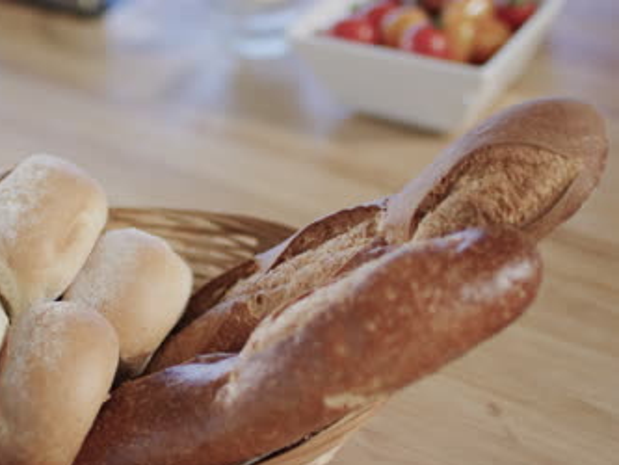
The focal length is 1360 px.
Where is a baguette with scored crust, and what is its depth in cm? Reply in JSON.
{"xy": [435, 203], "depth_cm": 64.8}
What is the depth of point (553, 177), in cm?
62.7
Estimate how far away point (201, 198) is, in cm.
96.3
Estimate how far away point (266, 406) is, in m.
0.598
